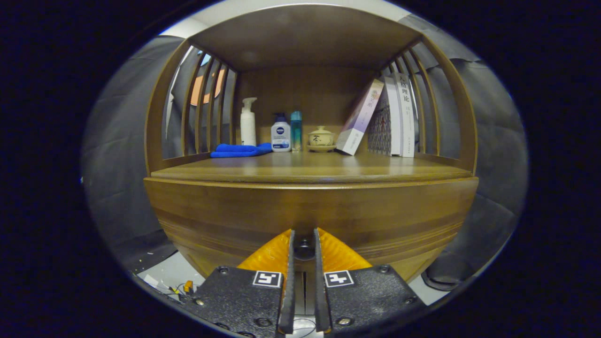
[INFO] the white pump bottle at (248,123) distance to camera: 40.0 centimeters
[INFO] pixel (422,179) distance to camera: 13.6 centimeters
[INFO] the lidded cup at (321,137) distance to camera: 40.0 centimeters
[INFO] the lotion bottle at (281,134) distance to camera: 44.5 centimeters
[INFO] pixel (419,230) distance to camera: 14.5 centimeters
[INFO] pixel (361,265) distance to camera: 7.9 centimeters
